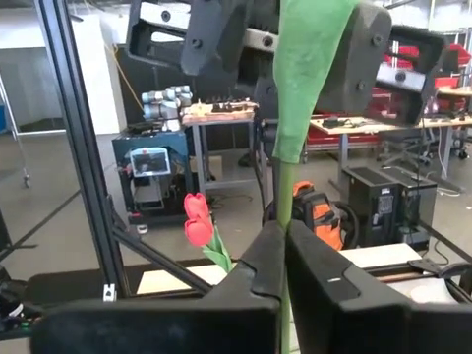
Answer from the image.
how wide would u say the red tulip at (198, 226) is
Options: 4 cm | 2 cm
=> 4 cm
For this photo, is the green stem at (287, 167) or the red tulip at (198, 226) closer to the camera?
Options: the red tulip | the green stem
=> the green stem
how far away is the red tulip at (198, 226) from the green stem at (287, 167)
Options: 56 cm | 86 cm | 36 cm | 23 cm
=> 36 cm
